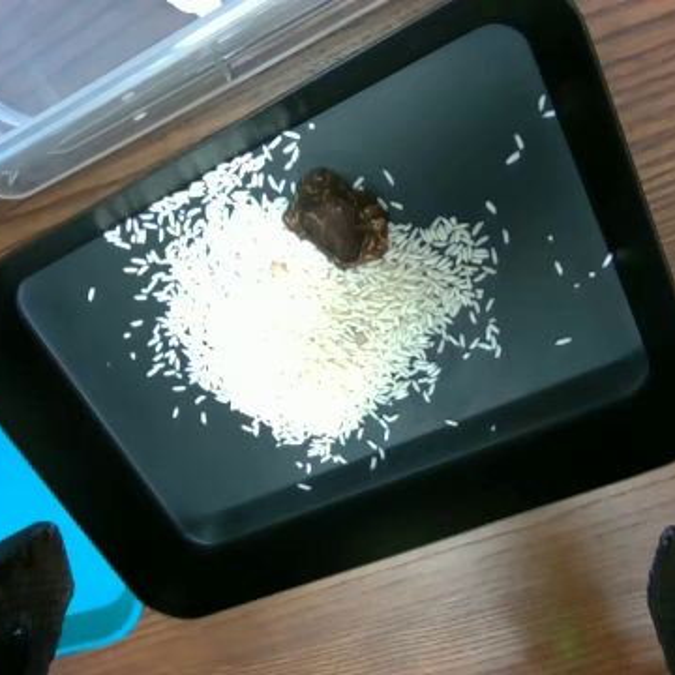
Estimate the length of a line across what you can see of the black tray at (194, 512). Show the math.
Physical span: about 27.3 cm
Edges: (4, 424), (642, 204)
Span in the image = sqrt((642 - 4)^2 + (424 - 204)^2) = 675 px
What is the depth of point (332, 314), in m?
0.27
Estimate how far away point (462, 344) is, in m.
0.27
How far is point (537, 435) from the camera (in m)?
0.28
